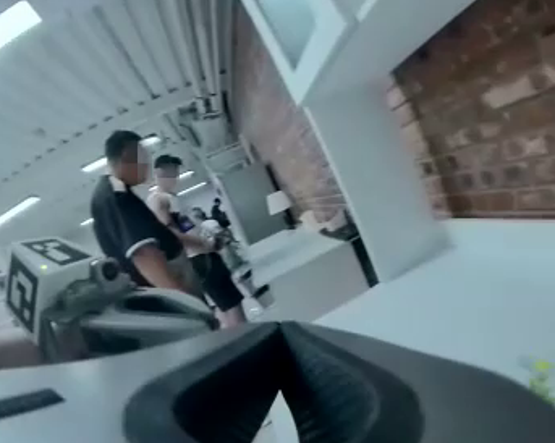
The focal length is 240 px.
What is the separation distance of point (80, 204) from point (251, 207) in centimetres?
371.0

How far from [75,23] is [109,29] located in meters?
0.32

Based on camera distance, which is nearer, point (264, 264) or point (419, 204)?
point (419, 204)

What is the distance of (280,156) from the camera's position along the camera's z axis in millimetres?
2129

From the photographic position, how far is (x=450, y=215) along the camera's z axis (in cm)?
67.3

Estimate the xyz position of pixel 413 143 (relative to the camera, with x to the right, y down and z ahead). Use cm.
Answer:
(43.1, -24.2, 69.0)

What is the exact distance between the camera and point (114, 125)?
2.91 metres

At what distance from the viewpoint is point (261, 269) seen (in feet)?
4.68

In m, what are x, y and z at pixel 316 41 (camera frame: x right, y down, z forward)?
(0.071, -0.322, 0.369)

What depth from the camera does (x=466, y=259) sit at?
1.730 ft

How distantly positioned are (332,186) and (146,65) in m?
2.51

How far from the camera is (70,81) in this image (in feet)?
5.95

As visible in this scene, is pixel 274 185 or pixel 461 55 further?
pixel 274 185

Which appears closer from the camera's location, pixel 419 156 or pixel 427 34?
pixel 427 34

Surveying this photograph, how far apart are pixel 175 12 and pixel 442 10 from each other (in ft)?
5.85

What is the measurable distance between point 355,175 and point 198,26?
6.409 ft

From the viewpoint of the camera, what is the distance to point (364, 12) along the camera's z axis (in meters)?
0.26

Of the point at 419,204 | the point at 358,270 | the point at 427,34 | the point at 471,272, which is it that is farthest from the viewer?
the point at 358,270

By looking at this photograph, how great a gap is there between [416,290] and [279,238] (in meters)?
1.56

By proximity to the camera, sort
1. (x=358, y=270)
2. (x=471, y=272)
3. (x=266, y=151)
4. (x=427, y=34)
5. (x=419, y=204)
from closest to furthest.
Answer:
(x=427, y=34), (x=471, y=272), (x=419, y=204), (x=358, y=270), (x=266, y=151)

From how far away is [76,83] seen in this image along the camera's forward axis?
188.9cm

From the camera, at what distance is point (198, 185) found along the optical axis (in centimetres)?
499.8

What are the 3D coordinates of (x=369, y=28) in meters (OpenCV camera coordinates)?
(0.146, -0.300, 0.302)
